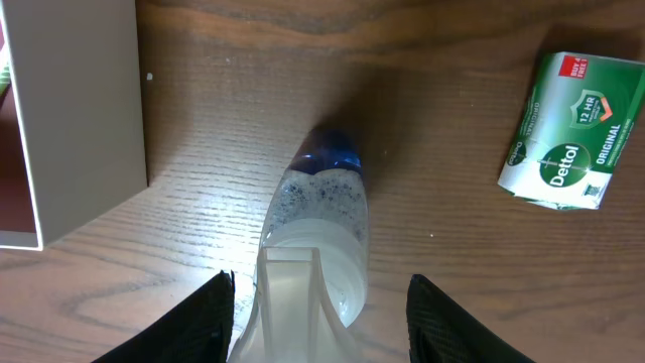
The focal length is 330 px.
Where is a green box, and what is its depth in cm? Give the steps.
Location: (583, 106)
Endpoints: (546, 206), (601, 56)
Size in pixels = √((601 − 546)² + (206 − 56)²) = 160 px
True size ≈ 8.9 cm
Depth = focal length × true size ÷ size in pixels = 330 × 8.9 ÷ 160 = 18.4 cm
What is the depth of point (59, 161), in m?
0.156
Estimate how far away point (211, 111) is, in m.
0.224
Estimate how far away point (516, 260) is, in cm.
24.4
